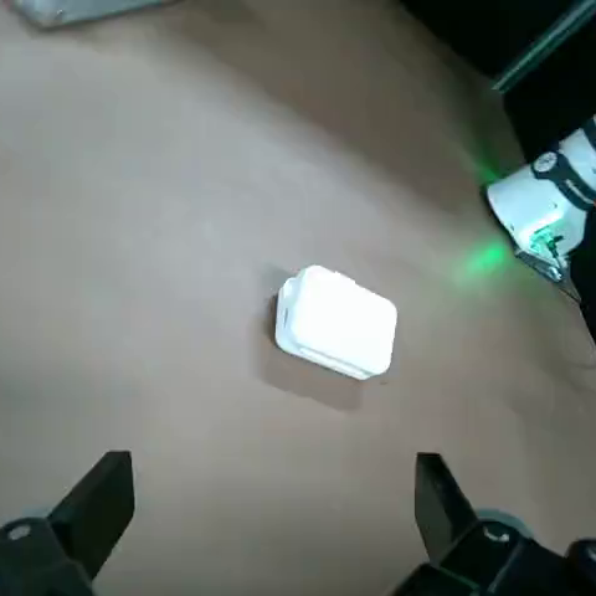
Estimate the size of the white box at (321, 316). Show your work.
True span: about 11.3 cm
Opposite edges: (276, 299), (392, 343)
Apparent span = sqrt((392 - 276)^2 + (343 - 299)^2) = 124 px
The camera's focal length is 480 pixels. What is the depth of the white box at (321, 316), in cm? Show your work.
Distance = focal length * true span / apparent span = 480 * 11.3 / 124 = 43.7 cm
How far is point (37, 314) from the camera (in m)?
0.317
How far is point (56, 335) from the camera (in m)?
0.318
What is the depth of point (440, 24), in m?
1.244
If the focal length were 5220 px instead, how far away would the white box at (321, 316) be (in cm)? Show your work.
Distance = focal length * true span / apparent span = 5220 * 11.3 / 124 = 475.7 cm
